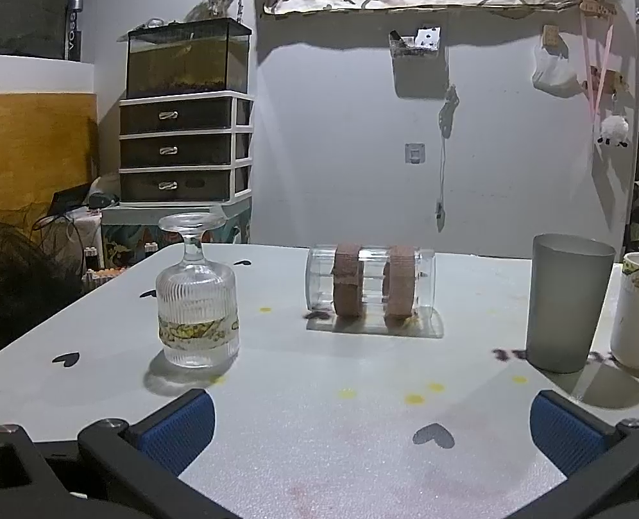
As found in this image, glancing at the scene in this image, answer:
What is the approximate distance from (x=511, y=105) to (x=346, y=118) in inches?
18.38

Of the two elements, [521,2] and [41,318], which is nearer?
[41,318]

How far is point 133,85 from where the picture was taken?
3.897 feet

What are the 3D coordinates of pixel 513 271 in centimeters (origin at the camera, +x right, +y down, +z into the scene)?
(28.3, 1.5, 66.1)

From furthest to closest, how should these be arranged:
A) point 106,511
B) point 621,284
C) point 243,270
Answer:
point 243,270
point 621,284
point 106,511

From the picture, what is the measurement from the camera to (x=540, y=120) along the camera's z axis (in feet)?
3.945

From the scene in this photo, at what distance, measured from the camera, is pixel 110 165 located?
1451 mm

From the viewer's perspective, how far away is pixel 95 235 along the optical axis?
1.154m

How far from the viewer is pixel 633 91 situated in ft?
3.658

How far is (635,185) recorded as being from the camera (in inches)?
49.12

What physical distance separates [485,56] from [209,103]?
0.749 meters

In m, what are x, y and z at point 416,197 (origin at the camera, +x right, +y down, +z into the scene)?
(0.271, -0.178, 1.333)

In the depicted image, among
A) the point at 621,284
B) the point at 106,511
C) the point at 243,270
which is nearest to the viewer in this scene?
the point at 106,511

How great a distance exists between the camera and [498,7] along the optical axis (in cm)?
111.1

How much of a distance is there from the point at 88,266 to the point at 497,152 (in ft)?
3.757

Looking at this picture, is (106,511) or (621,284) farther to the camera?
(621,284)

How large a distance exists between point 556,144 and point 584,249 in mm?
989

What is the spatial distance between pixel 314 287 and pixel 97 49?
4.418 ft

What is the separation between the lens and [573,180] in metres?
1.225

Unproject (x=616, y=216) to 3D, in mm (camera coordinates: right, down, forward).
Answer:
(879, -139, 1227)

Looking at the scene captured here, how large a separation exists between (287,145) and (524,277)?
0.890 m

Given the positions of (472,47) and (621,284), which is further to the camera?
(472,47)

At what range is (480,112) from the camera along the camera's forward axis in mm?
1232
